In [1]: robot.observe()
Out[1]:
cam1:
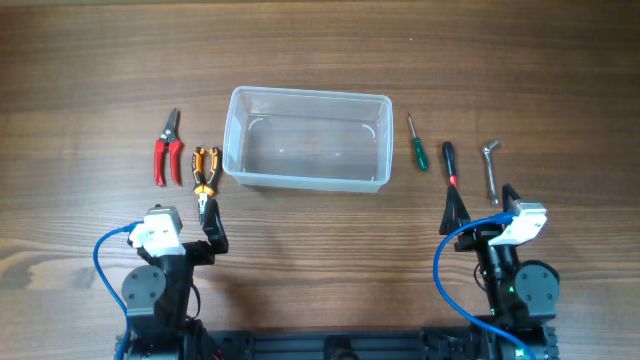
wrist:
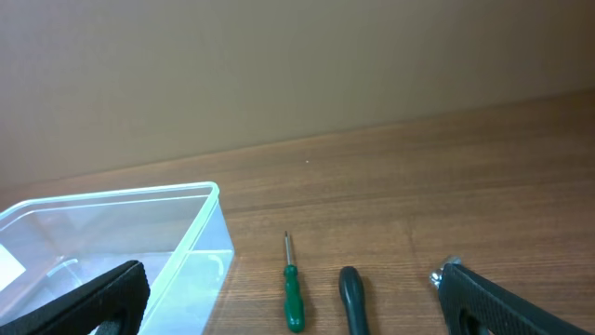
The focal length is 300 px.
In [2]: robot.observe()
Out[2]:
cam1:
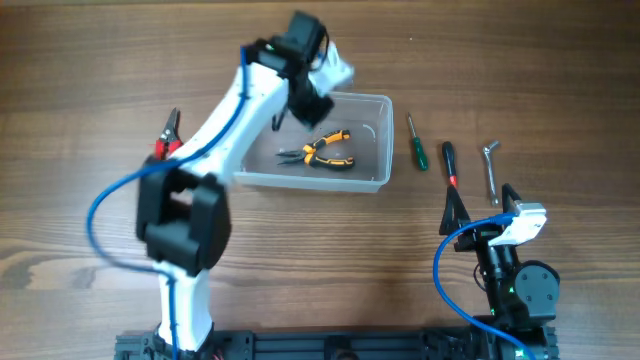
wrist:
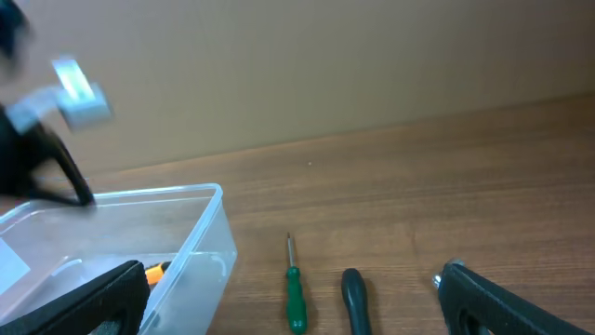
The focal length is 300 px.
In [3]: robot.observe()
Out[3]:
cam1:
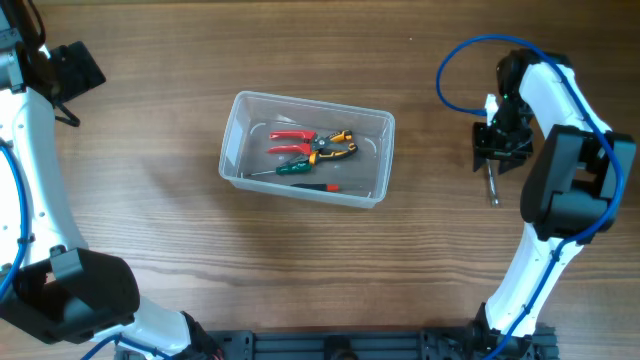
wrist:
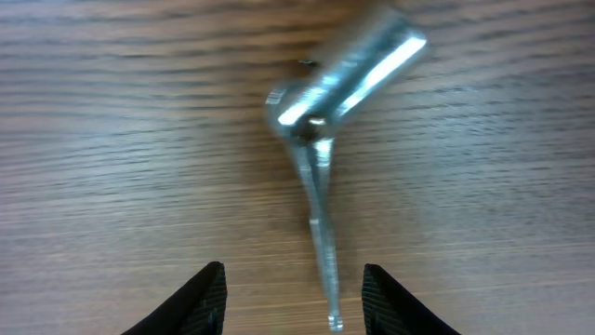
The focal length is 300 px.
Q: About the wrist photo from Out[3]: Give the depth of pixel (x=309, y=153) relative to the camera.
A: About 8.5 centimeters.
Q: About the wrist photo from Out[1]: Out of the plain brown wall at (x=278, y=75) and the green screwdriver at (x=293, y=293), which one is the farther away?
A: The plain brown wall, by depth.
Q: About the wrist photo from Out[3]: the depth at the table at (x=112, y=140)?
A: About 8.5 centimeters.
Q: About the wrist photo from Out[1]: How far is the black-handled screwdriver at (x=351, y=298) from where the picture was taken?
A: The camera is 27.3 centimeters from the black-handled screwdriver at (x=351, y=298).
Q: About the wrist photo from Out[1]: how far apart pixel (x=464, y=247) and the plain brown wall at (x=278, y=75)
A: The distance is about 42.6 centimeters.
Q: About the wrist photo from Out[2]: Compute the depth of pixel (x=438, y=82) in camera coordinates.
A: About 56.4 centimeters from the camera.
